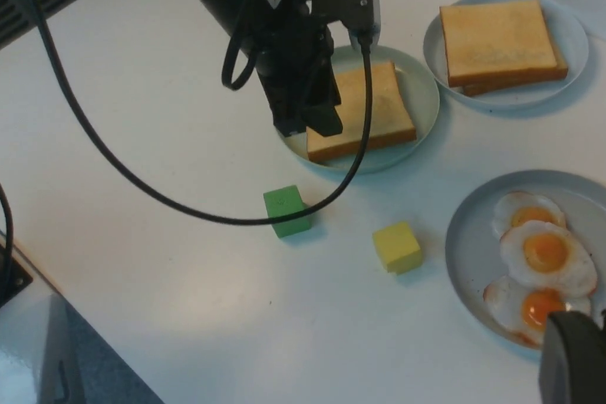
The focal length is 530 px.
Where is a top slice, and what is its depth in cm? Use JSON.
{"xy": [497, 39], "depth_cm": 59.5}
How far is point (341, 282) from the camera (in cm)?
50.6
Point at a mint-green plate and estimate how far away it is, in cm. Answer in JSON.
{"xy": [418, 87], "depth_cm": 61.3}
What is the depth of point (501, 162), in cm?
55.9
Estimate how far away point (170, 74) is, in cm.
66.7
